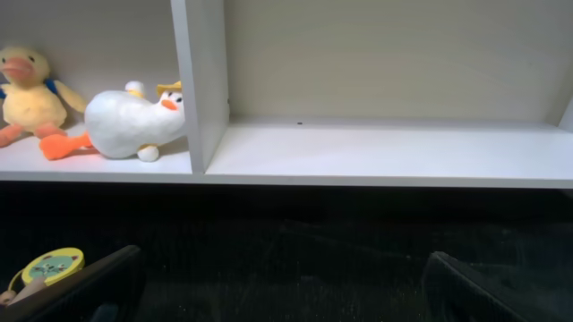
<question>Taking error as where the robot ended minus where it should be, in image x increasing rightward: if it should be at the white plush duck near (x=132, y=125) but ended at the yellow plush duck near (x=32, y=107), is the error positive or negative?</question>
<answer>negative</answer>
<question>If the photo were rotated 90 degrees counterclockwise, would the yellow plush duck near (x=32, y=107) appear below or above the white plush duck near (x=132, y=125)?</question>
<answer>below</answer>
